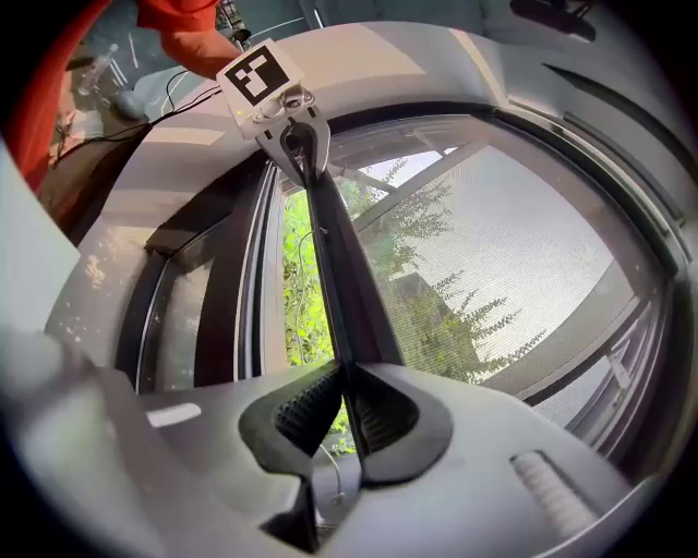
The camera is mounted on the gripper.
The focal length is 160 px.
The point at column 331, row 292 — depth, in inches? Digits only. 5.0
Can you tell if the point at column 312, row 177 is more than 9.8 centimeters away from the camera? Yes
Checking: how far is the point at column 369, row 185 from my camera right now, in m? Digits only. 0.502
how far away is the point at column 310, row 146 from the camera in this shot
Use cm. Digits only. 20.3
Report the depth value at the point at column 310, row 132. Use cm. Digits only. 18.7
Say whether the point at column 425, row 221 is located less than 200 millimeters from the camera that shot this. No
